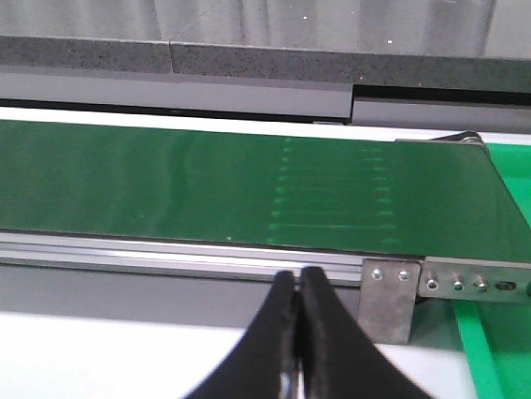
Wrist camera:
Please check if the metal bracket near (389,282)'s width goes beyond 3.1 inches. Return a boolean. False
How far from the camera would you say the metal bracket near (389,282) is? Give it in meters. Approx. 0.276 meters.
